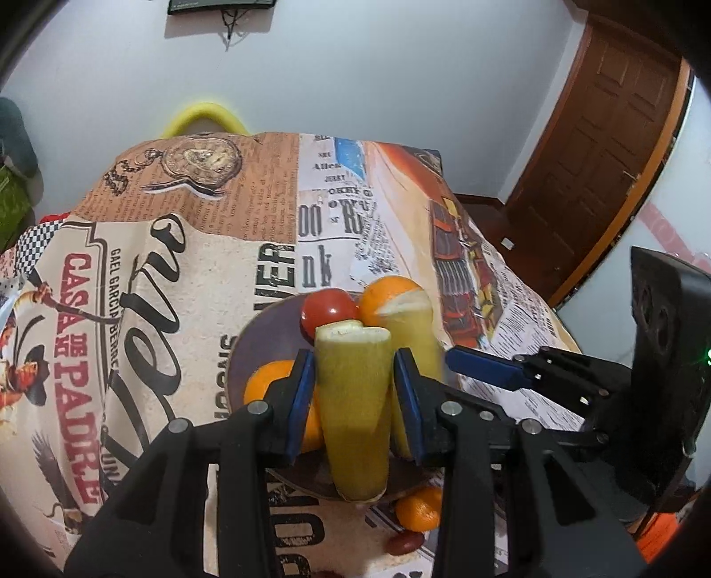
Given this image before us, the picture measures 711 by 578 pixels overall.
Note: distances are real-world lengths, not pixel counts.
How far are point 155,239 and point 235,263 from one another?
0.094 metres

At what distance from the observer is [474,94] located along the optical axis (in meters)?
1.161

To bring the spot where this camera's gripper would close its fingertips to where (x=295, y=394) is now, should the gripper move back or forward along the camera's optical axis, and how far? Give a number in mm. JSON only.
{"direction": "back", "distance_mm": 44}

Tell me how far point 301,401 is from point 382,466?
7.4 centimetres

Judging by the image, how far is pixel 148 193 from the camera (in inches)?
9.99

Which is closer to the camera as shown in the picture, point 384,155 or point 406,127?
point 384,155

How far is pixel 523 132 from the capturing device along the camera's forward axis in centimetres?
150.7

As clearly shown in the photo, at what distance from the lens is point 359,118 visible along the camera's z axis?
1110mm

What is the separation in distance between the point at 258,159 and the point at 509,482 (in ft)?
1.492

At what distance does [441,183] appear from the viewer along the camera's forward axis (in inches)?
18.40

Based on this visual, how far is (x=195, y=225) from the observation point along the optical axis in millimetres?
269

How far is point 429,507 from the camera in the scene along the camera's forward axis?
0.132 metres

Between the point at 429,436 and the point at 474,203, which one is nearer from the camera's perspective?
the point at 429,436

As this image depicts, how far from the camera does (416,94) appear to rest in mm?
1089

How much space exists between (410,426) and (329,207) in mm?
323

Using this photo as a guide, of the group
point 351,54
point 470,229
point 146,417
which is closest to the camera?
point 146,417

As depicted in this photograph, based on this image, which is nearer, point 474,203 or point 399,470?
point 399,470

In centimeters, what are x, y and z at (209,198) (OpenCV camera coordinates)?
(-18.8, -11.2, 30.0)

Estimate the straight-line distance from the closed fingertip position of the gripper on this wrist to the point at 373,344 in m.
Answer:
0.028

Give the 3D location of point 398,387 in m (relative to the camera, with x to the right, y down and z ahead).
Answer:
(0.016, 0.039, 0.100)

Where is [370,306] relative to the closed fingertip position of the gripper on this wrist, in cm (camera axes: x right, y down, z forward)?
(1.2, -1.8, 9.6)

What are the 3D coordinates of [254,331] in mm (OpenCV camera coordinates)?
(-84, 37, 213)

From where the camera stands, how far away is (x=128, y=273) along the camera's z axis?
0.203 meters

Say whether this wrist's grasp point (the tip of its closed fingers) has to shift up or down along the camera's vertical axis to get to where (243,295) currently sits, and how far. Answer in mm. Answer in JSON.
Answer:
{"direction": "up", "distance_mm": 26}

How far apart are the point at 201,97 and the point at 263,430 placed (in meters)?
1.185

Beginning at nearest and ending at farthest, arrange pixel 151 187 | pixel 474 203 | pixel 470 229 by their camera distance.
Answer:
pixel 151 187, pixel 470 229, pixel 474 203

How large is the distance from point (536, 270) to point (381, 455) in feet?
6.304
